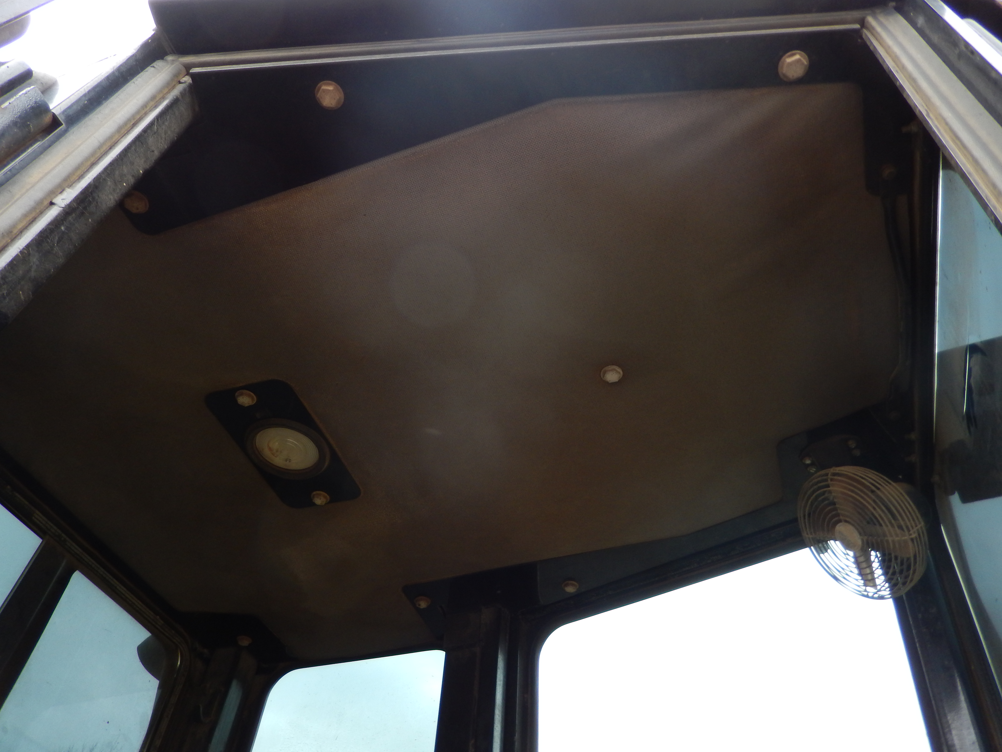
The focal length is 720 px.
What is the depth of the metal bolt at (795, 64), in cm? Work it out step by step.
Edge pixels: (793, 50), (793, 81)
Actual size ≈ 3.1 cm
Size in pixels = 81 - 50 = 31 px
Distance = focal length * actual size / size in pixels = 720 * 3.1 / 31 = 72.0 cm
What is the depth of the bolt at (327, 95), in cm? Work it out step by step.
Edge pixels: (314, 95), (344, 95)
Actual size ≈ 3.1 cm
Size in pixels = 344 - 314 = 30 px
Distance = focal length * actual size / size in pixels = 720 * 3.1 / 30 = 74.4 cm
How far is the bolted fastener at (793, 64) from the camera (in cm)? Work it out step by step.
Edge pixels: (792, 50), (792, 82)
Actual size ≈ 3.2 cm
Size in pixels = 82 - 50 = 32 px
Distance = focal length * actual size / size in pixels = 720 * 3.2 / 32 = 72.0 cm
